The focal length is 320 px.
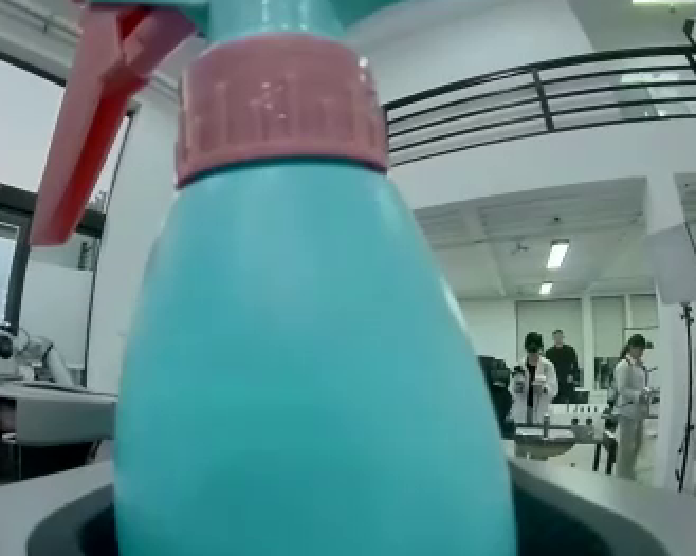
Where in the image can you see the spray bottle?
(303, 480)

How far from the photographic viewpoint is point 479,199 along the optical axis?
2.373 meters

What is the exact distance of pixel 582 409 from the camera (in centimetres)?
359.3

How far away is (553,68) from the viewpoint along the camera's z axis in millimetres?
2336

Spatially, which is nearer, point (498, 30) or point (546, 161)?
point (546, 161)

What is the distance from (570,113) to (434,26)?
6.460 ft

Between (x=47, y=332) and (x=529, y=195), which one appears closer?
(x=529, y=195)

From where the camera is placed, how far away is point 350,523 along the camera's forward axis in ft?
0.254

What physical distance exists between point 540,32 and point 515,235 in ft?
7.070

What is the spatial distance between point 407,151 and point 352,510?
320.9cm

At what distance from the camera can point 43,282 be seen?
285.6cm

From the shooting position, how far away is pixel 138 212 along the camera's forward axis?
381.0 centimetres

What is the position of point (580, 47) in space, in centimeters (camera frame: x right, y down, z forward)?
(217.6, -219.0, 230.4)

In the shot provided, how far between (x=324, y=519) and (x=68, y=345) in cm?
449.3

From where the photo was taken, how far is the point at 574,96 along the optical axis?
2233 mm

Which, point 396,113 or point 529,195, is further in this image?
point 396,113

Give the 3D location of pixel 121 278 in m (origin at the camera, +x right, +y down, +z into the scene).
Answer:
(-2.868, -0.035, 3.558)

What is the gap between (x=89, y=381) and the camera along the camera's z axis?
3073mm
